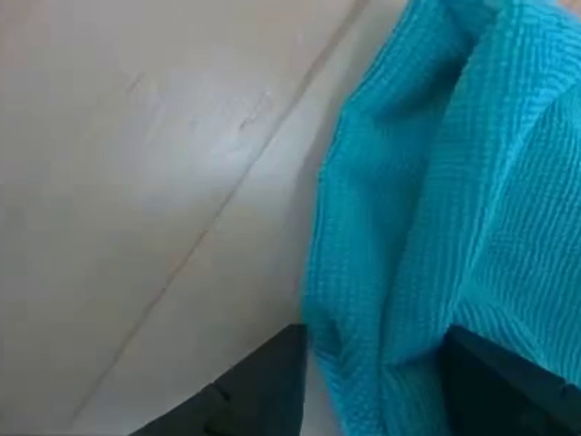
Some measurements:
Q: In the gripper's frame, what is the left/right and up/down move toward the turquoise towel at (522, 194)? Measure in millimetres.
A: right: 36 mm, then up: 32 mm
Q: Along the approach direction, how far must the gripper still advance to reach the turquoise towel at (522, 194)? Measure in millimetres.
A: 13 mm
